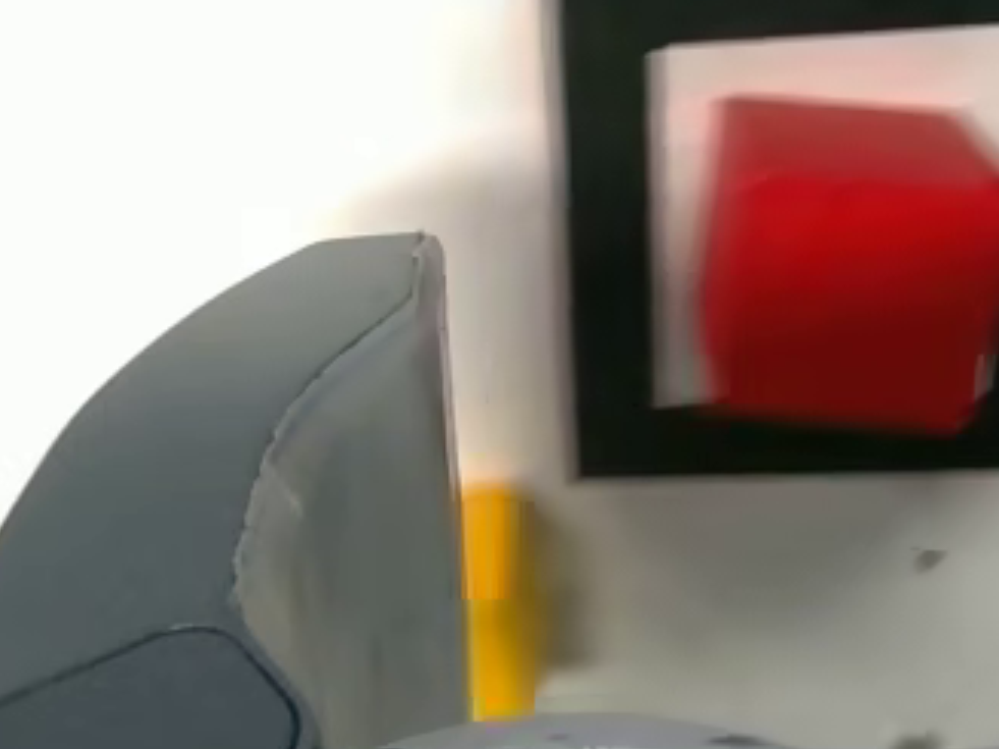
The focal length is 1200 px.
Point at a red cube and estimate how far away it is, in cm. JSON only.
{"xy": [869, 230], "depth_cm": 17.2}
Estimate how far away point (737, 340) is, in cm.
18.4
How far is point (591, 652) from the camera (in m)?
0.266
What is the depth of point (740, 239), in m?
0.177
